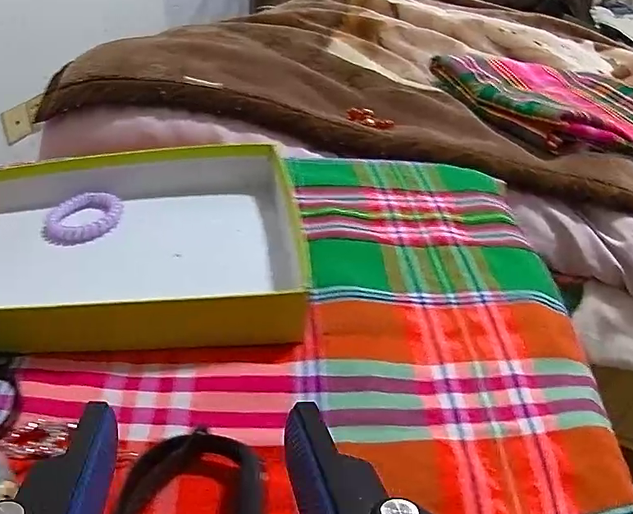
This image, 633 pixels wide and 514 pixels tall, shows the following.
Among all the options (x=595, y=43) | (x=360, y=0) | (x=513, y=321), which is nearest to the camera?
(x=513, y=321)

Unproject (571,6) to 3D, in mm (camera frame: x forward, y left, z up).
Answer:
(1856, -1208, 1104)

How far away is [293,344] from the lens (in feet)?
0.773

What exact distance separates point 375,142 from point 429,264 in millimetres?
224

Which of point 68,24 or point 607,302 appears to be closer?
point 607,302

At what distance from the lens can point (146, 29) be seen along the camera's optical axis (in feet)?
4.986

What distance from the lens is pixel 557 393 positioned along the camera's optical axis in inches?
8.63

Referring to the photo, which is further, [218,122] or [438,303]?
[218,122]

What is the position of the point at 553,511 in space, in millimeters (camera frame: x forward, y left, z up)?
(170, -102, -97)

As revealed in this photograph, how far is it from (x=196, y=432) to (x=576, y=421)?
0.569 feet

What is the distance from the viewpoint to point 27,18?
1028 mm

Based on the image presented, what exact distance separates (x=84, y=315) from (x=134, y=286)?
0.055m

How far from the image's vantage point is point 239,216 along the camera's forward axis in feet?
1.042

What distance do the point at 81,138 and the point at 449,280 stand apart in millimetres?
425

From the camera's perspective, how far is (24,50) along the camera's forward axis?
1047 mm

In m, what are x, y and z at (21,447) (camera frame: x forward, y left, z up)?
(0.167, 0.115, -0.077)

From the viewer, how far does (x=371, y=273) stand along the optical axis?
0.924 feet

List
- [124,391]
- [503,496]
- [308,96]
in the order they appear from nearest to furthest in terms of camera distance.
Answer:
[503,496] < [124,391] < [308,96]

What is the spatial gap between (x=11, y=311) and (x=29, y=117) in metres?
1.175

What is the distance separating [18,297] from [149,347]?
0.300 ft

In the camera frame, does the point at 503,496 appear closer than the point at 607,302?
Yes

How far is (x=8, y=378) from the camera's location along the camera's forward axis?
19.9cm

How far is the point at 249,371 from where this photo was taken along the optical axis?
21.9 cm
